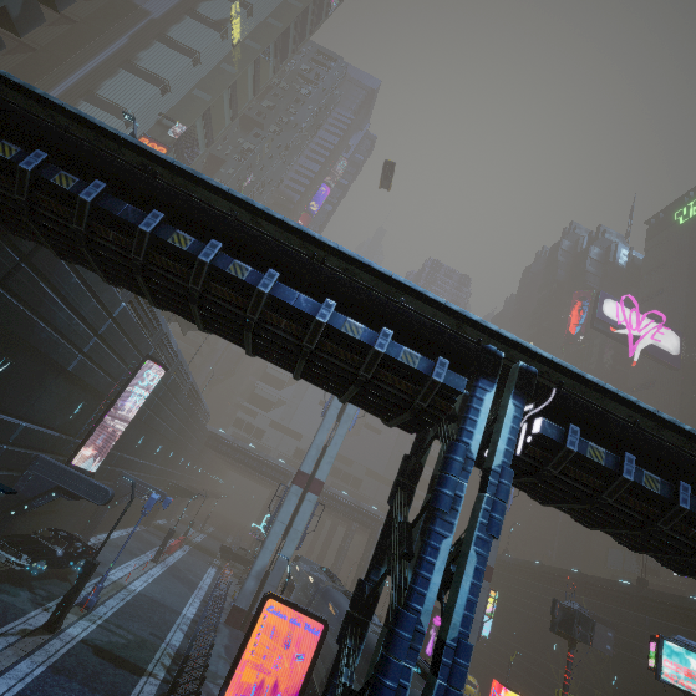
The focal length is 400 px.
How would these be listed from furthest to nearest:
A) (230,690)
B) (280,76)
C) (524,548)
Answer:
(280,76), (524,548), (230,690)

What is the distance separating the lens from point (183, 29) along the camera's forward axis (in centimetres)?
4512

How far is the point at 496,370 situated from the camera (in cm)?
867

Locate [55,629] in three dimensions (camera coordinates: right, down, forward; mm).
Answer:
(-10934, 10475, 15237)

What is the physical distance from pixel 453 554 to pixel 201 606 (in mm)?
25423

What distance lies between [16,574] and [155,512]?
27.0 meters

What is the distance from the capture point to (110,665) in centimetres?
1519

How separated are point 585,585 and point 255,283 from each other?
144 feet

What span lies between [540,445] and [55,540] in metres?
23.0

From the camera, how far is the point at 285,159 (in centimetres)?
7537

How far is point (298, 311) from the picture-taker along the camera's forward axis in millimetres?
8347

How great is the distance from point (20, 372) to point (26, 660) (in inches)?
367

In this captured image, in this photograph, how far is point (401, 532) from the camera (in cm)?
850

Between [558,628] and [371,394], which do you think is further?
[558,628]

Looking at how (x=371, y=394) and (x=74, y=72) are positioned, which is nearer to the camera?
(x=371, y=394)

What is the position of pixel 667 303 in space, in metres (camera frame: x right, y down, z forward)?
(51.74, -7.37, 64.46)

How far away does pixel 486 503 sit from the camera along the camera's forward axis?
7.64 meters

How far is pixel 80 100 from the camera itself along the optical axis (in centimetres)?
3877

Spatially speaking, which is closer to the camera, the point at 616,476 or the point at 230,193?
the point at 230,193

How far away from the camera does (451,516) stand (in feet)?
24.3

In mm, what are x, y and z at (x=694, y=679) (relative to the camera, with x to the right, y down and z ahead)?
(12965, 12371, 15473)

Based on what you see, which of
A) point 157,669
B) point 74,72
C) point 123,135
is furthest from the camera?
point 74,72

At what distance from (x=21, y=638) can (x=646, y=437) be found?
20316mm
